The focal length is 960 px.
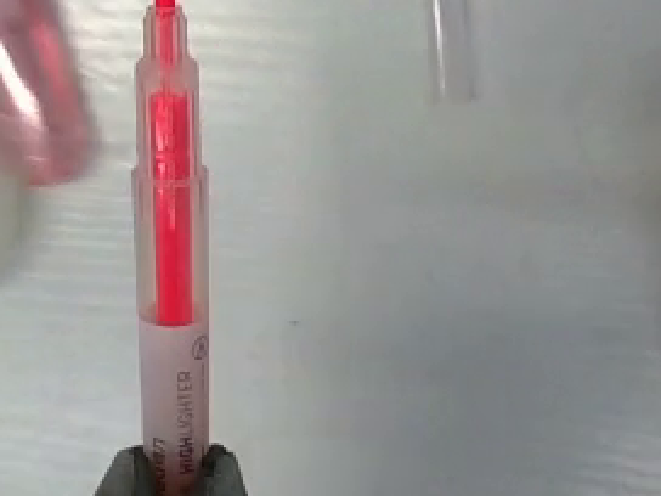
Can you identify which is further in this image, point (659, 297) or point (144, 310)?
point (659, 297)

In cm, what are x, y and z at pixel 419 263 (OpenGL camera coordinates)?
(2.1, -0.4, -23.3)

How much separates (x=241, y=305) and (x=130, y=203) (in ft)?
0.12

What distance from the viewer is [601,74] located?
0.732ft

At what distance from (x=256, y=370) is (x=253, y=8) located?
0.285 feet

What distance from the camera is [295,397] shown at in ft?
0.79

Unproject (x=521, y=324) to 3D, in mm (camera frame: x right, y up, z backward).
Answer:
(45, -19, -235)

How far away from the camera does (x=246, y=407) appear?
24.2cm

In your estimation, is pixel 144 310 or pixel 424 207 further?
pixel 424 207

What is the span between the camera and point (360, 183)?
9.05 inches

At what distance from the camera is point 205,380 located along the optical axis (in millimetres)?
132

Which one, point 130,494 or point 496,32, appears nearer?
point 130,494

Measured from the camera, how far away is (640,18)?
0.724ft

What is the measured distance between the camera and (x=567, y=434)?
240 millimetres

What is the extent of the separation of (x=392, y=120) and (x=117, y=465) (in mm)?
122

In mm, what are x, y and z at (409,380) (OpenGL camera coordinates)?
(19, -33, -239)

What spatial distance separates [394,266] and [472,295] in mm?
20

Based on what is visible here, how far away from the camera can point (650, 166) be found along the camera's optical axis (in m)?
0.23

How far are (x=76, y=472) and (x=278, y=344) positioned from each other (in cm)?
6.7

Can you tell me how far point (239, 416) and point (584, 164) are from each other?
10.3 cm

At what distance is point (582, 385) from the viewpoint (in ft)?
0.78
